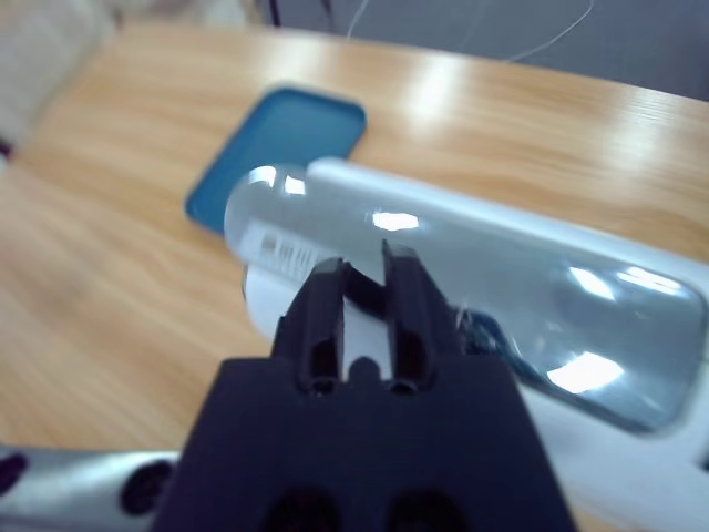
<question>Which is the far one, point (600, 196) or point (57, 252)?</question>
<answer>point (57, 252)</answer>
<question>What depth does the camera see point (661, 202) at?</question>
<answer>Somewhere near 319 mm.</answer>
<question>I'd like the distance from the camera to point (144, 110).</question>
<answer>Roughly 524 mm from the viewpoint.</answer>
